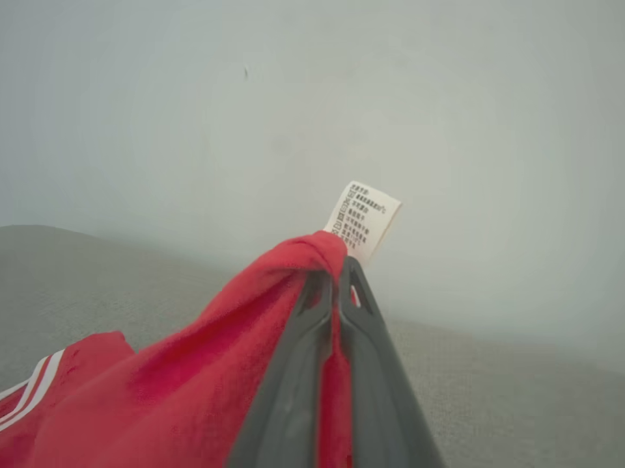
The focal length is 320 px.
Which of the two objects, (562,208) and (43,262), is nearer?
(562,208)

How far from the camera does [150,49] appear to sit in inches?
20.62

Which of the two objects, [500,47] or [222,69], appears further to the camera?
[222,69]

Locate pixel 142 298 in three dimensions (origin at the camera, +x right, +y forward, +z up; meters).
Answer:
(-0.186, 0.367, -0.072)

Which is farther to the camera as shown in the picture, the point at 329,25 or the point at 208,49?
the point at 208,49

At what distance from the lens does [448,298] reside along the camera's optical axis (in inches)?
18.09

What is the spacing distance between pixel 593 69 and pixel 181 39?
0.534 m

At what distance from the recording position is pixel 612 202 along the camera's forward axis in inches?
13.30

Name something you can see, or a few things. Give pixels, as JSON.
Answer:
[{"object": "label", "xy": [361, 217]}, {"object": "red cloth", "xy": [243, 370]}]

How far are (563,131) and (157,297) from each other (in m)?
0.502

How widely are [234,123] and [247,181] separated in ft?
0.282

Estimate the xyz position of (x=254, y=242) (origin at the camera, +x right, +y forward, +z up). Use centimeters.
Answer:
(-9.7, 56.7, -1.5)

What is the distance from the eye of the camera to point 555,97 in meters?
0.334

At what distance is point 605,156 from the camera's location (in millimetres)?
328

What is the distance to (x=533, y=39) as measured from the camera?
1.076 ft

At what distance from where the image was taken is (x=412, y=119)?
0.405m

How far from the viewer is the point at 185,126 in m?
0.543

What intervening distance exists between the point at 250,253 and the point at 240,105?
23.8 cm
